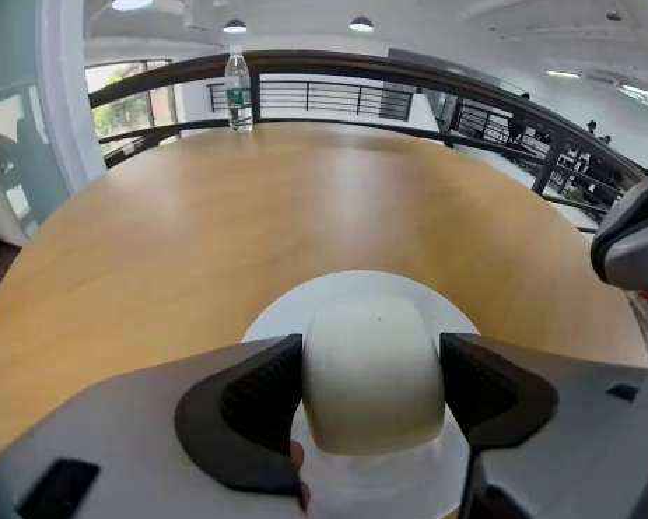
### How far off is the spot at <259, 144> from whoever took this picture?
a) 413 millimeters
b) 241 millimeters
a

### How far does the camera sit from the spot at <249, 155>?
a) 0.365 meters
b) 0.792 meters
a

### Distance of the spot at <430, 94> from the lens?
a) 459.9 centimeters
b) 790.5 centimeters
a

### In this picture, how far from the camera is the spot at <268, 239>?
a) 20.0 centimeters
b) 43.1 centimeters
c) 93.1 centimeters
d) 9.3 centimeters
a

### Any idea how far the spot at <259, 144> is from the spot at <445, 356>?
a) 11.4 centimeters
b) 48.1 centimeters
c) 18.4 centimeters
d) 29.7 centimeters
b

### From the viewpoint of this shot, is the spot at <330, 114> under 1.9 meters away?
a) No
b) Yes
a

